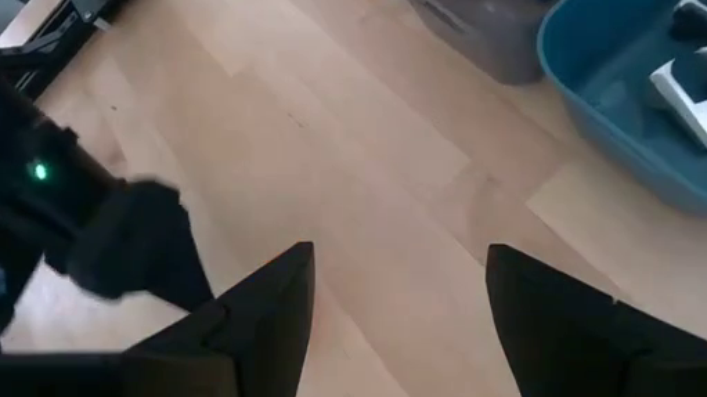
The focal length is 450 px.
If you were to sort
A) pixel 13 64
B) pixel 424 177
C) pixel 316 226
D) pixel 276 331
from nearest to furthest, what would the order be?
1. pixel 276 331
2. pixel 424 177
3. pixel 316 226
4. pixel 13 64

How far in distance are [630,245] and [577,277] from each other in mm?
35

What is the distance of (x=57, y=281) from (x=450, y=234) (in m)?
0.415

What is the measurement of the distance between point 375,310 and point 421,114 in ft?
0.489

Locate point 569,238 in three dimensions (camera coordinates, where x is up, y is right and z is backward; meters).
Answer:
(-0.025, 0.133, -0.275)

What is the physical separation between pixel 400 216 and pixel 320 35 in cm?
19.1

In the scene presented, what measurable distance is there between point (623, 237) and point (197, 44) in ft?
1.421

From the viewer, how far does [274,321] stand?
7.3 centimetres

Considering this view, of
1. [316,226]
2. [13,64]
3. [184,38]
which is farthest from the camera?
[13,64]

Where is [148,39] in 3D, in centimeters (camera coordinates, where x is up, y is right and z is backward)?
(18.4, -23.7, -51.9)

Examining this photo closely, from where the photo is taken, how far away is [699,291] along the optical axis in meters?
0.240

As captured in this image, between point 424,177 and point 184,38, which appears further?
point 184,38

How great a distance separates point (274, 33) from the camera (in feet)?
1.417

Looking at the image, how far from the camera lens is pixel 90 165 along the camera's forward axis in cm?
26.9

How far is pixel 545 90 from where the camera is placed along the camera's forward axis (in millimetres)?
305

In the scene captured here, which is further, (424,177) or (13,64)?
(13,64)

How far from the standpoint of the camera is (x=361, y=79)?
1.226 feet

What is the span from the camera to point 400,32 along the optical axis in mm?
369

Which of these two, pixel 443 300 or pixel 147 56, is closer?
pixel 443 300

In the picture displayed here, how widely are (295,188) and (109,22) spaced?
0.383 meters

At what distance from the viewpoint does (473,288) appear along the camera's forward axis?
0.292m

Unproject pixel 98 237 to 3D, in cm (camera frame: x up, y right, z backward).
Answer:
(-1.8, -12.0, -21.5)

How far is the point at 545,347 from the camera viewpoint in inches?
3.14
